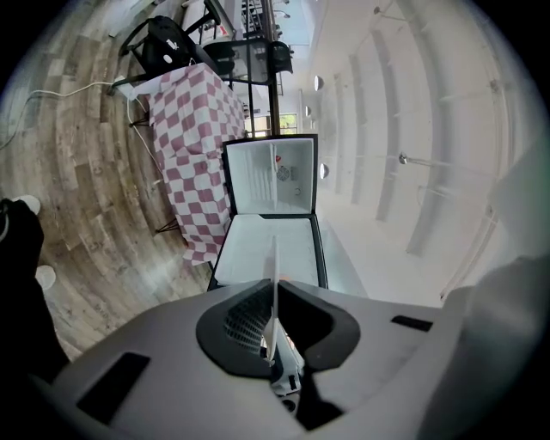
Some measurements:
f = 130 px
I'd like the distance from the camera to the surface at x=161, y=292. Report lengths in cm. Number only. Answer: 86.1
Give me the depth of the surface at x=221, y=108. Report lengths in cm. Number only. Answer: 54.8
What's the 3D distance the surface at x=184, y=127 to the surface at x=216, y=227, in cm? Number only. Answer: 52.7
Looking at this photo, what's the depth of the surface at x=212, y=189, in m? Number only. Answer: 0.571
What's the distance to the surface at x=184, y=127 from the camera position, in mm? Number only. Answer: 458
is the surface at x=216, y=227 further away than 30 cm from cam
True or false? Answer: true
